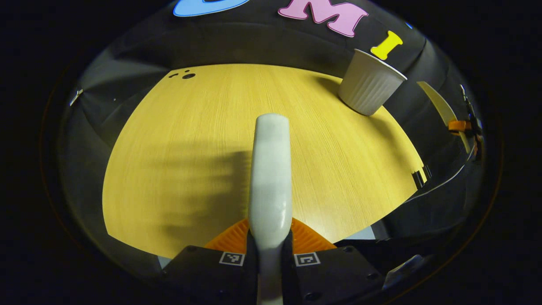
[request] What's the camera depth reading for point (222,166)?
[reply] 9.6 inches
[request] Estimate the camera's range to point (284,111).
[reply] 14.5 inches
[request] How far does point (319,117) lie from the point of view of this shot?
[reply] 14.9 inches
